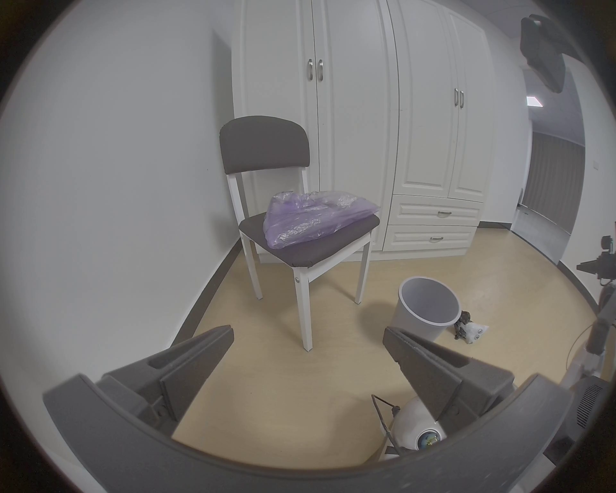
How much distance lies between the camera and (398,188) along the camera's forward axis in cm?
80.4

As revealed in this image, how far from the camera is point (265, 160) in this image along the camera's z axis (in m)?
0.565

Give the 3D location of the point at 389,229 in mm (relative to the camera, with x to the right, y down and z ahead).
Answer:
(486, -108, 929)

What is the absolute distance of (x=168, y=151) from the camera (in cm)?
49.8

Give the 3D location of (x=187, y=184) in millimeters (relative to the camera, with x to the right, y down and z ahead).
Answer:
(-563, -297, 647)

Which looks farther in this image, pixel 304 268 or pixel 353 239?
pixel 353 239

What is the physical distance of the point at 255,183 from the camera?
802mm

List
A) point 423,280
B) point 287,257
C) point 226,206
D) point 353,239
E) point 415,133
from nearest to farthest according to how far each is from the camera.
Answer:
point 287,257 < point 353,239 < point 423,280 < point 415,133 < point 226,206

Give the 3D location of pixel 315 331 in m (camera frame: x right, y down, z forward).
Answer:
(0.033, 0.350, 0.650)

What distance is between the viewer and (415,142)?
2.198 ft

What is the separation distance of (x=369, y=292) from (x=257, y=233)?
65.0 centimetres

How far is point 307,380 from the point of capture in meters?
0.476

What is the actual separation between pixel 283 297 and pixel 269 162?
2.055ft

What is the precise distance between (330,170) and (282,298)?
68.0cm

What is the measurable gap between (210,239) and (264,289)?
0.411m

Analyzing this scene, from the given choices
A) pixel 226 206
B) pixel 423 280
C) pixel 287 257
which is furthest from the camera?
pixel 226 206

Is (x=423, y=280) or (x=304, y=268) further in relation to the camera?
(x=423, y=280)

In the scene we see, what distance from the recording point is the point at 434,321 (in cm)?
52.2

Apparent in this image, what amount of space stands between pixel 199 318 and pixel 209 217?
54.4cm

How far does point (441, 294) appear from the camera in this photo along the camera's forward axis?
0.508 meters

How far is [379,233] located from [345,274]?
1.046 feet

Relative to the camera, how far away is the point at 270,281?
934mm
